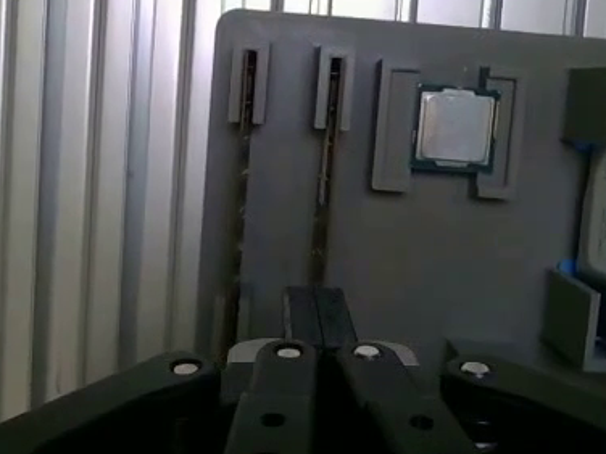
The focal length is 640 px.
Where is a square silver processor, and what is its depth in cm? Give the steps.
Pixel: (456, 118)
Edge pixels: (452, 166), (458, 89)
Span in the image = √((458 - 452)² + (166 - 89)²) = 77 px
True span ≈ 3.3 cm
Depth = focal length × true span / span in the image = 640 × 3.3 / 77 = 27.4 cm
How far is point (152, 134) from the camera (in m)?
0.292
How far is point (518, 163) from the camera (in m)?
0.278
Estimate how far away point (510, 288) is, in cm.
29.2
